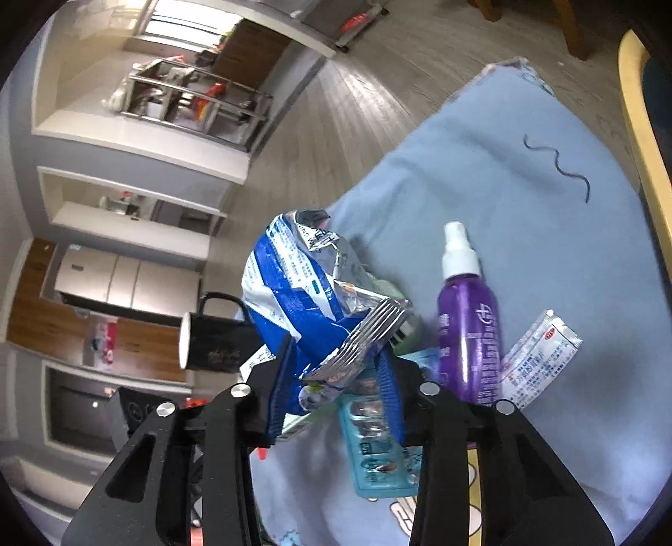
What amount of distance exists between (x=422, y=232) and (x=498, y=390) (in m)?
0.117

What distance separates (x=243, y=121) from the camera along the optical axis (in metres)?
2.038

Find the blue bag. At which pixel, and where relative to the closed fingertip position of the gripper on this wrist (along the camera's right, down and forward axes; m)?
[302,302], offset (-0.017, -0.025, -0.009)

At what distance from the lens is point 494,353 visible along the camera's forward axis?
106mm

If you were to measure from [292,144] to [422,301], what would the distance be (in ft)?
3.935

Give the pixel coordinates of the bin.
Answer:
[644,126]

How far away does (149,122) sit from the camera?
1.389 m

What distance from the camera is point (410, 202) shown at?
186mm

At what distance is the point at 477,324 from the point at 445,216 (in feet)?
0.264

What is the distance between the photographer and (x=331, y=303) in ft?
0.376

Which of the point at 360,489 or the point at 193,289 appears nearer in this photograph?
the point at 360,489

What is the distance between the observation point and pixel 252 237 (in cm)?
130.7

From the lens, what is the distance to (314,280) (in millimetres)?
122

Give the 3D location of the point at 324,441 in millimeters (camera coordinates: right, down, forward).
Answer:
(-12, 159, 214)

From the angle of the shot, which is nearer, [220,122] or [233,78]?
[220,122]

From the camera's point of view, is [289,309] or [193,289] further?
[193,289]

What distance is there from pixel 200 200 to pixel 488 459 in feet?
7.504

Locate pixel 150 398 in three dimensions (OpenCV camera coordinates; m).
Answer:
(-0.169, 0.110, 0.170)

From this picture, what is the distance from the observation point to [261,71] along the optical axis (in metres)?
2.319
